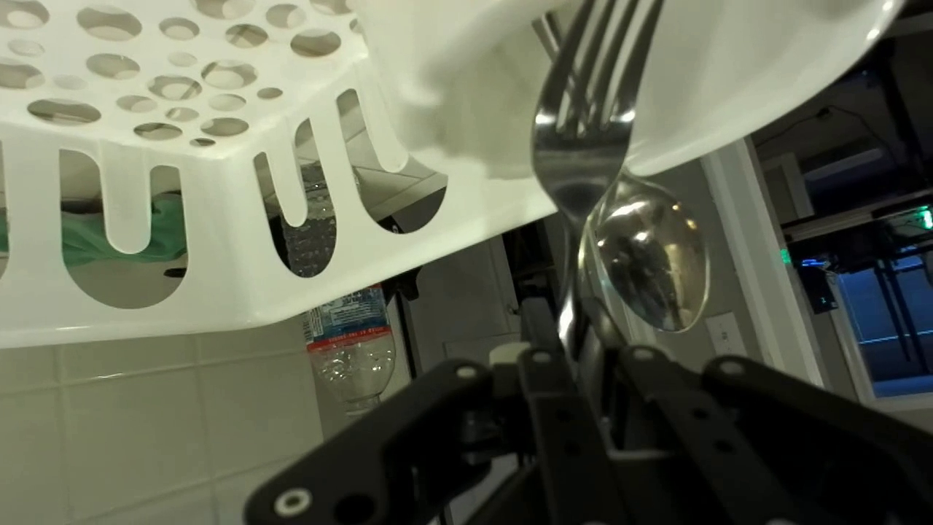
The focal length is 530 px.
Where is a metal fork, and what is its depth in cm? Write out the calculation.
Location: (578, 143)
Endpoints: (532, 159), (615, 179)
Span in pixels = √((615 - 532)² + (179 - 159)²) = 85 px
True span ≈ 2.4 cm
Depth = focal length × true span / span in pixels = 530 × 2.4 / 85 = 15.0 cm
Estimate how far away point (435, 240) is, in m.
0.249
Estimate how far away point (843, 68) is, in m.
0.143
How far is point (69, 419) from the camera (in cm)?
45.2
